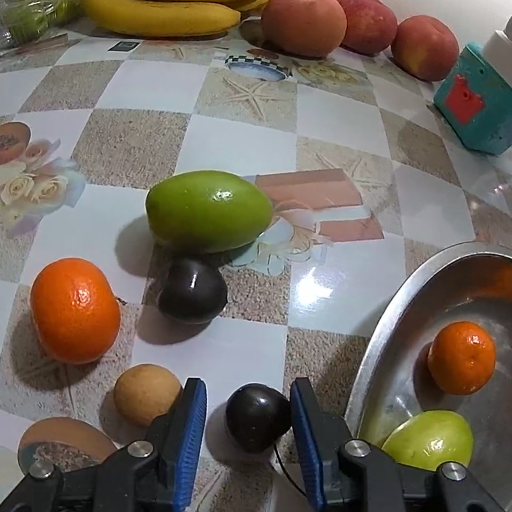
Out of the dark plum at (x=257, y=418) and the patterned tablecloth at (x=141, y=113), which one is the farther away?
Probably the patterned tablecloth.

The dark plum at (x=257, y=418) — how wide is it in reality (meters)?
It's about 0.025 meters across.

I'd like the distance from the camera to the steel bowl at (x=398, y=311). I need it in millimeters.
It's about 123 millimeters away.

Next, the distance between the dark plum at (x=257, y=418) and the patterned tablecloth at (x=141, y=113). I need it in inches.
roughly 7.3 inches

